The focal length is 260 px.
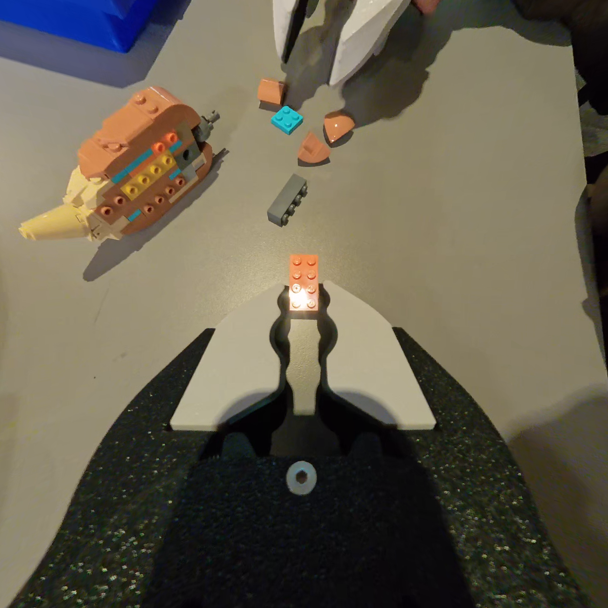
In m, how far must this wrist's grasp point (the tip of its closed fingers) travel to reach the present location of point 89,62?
0.227

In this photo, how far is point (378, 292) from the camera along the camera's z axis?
153 millimetres

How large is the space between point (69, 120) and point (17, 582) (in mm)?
253

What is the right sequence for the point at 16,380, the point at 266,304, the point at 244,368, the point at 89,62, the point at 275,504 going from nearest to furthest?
the point at 275,504, the point at 244,368, the point at 266,304, the point at 16,380, the point at 89,62

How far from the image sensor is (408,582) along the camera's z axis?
0.038 meters

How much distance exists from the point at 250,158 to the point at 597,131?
1.680 m

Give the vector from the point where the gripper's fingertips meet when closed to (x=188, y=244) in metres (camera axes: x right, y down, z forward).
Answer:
(-0.069, -0.027, 0.010)

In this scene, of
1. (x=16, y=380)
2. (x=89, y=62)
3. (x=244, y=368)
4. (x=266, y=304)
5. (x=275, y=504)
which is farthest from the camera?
(x=89, y=62)

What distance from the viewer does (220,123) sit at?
17.7 centimetres

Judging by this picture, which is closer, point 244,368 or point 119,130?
point 244,368

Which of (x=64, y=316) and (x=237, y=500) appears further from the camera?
(x=64, y=316)

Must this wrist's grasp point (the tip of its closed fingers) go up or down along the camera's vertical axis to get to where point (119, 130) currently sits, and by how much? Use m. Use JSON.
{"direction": "up", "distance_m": 0.068}

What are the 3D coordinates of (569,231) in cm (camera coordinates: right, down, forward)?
(17.7, -4.8, 17.0)

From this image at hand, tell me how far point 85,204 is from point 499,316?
0.751 ft

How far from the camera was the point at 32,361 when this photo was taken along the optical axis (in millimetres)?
133

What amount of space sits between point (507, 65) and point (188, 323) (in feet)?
1.018

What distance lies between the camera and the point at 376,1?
5.15 inches

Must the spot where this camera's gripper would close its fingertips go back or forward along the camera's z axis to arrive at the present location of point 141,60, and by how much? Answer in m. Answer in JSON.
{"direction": "forward", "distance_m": 0.041}

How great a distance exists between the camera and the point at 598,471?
0.135 m

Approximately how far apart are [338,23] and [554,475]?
0.340 meters

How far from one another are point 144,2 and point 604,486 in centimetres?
42.1

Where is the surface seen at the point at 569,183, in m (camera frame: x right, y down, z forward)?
(0.187, -0.085, 0.179)

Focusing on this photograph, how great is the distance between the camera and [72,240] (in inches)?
5.93

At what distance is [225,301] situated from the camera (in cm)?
14.7

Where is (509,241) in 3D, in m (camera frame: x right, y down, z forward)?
(0.134, -0.041, 0.166)

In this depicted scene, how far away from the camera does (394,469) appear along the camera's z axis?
5.1cm

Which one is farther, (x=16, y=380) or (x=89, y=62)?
(x=89, y=62)
